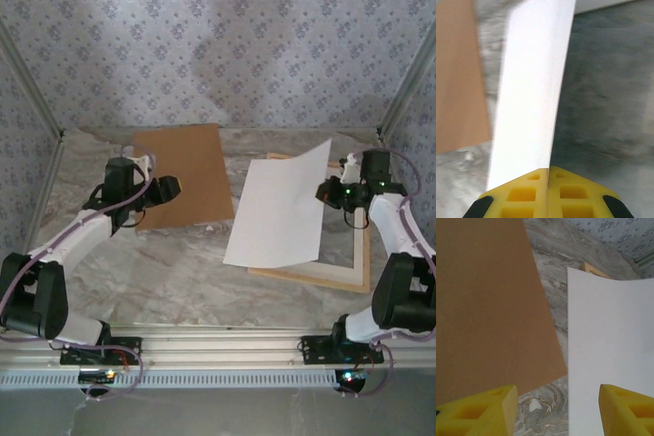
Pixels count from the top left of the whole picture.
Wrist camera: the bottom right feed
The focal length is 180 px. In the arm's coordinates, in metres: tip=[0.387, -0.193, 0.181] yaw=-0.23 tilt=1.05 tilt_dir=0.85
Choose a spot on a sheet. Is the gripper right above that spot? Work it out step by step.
Sheet: pixel (626, 350)
Where the gripper would land: (471, 401)
Gap right in the image ~ 0.309 m
Gap up in the image ~ 0.116 m
Image right, in the arm's axes = (cos(yaw), sin(yaw)) = (cos(-0.23), sin(-0.23)) = (0.974, -0.228)
Image up, in the arm's axes = (-sin(yaw), cos(yaw)) = (0.228, 0.974)
Move = gap right * image right + gap up * image up = 0.309 * (0.974, -0.228) + 0.116 * (0.228, 0.974) = (0.327, 0.043) m
New position = tip + move = (0.387, -0.193) + (0.327, 0.043) = (0.714, -0.150) m
Length of the move = sqrt(0.327**2 + 0.043**2) = 0.330 m
Lined up (within 0.02 m)? 0.330 >= 0.02, so no
